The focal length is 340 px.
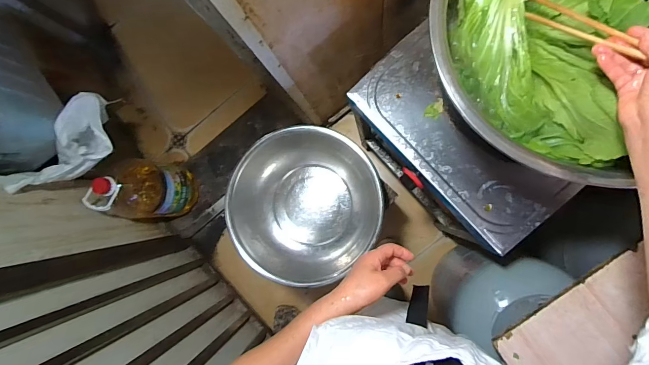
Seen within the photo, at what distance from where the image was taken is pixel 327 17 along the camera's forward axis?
69.6 centimetres

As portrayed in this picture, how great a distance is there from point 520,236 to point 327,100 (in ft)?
2.244

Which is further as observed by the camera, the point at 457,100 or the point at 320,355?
the point at 457,100

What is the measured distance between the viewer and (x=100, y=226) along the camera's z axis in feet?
3.442

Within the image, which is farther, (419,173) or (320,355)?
(419,173)

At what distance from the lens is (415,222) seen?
50.75 inches

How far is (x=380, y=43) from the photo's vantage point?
0.947 m

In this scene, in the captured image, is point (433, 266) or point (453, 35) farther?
point (433, 266)

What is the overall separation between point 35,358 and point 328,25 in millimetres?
895

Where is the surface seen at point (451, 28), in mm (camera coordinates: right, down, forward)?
(201, -242, 542)

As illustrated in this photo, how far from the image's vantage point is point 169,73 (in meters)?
1.507

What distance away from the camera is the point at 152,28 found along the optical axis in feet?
4.757

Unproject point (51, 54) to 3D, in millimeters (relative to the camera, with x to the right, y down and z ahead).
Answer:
(-1010, -473, 1274)

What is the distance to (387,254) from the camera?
1.592 feet

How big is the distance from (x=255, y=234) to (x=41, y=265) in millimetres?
516

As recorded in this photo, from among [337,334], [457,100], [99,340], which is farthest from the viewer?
[99,340]

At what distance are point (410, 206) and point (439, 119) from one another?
0.661 meters

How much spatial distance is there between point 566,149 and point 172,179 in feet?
3.763

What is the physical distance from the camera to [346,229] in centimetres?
85.6

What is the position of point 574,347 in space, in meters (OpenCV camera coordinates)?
(0.407, 0.269, 0.561)

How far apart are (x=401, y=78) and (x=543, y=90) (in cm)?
25.3

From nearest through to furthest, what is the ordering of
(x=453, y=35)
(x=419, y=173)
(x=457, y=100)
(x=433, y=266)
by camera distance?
(x=457, y=100), (x=453, y=35), (x=419, y=173), (x=433, y=266)

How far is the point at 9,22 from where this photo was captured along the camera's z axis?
1.144 m
